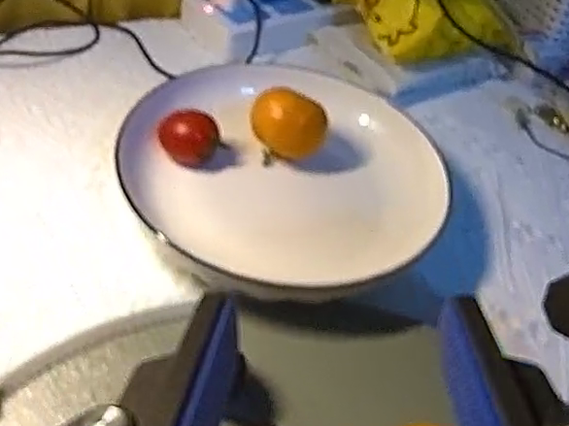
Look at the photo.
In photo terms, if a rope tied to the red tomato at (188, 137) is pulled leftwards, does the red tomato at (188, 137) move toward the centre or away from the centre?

Away from the centre.

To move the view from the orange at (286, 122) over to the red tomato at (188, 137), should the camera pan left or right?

Left.

